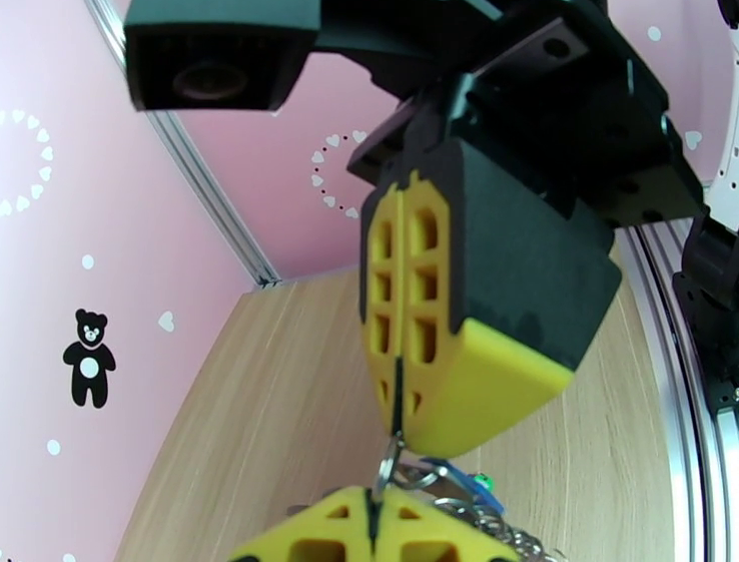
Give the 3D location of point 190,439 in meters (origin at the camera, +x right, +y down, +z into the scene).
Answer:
(-0.277, 0.241, 0.572)

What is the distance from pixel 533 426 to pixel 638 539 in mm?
165

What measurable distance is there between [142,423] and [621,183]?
0.694 metres

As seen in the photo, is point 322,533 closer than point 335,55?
Yes

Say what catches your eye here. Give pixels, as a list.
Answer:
- blue-headed key [465, 481]

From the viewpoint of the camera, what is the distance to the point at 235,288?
33.12 inches

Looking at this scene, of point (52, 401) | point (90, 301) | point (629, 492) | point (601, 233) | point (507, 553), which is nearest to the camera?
point (507, 553)

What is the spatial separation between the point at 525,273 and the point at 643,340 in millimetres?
406

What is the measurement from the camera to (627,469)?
290 mm

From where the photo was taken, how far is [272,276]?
902 millimetres

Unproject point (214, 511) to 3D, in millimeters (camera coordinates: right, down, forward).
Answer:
(-198, 289, 445)

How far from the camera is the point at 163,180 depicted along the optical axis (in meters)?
0.714

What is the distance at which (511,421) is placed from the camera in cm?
9.0

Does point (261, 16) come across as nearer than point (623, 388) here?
Yes

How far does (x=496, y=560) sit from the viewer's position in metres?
0.058

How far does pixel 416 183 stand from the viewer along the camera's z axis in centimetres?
10.0

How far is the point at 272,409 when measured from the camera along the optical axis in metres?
0.551

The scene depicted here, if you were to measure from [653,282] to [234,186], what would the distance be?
0.737 meters
